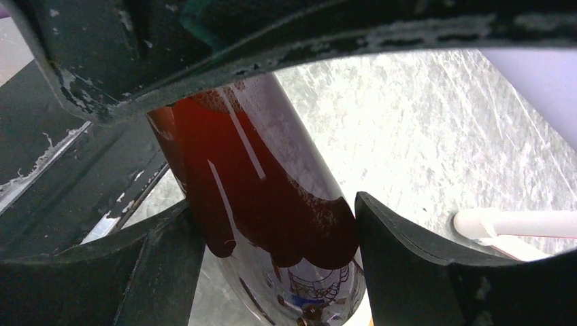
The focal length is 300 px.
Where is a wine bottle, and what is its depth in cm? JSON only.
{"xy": [259, 186], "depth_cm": 10.1}
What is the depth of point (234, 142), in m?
0.10
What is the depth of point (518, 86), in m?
0.49
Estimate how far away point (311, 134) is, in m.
0.31
